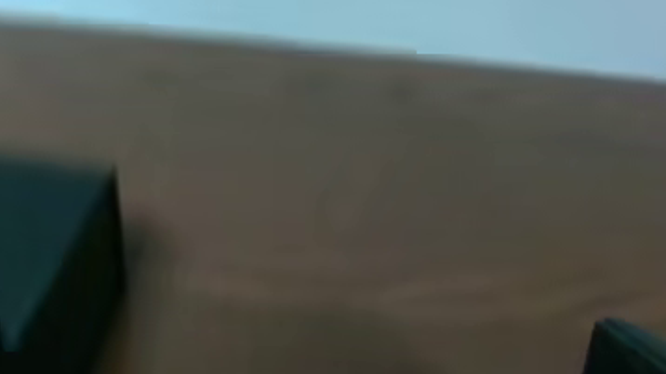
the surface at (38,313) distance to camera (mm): 206
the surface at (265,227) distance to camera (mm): 381
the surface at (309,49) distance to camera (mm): 604
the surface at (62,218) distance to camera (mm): 243
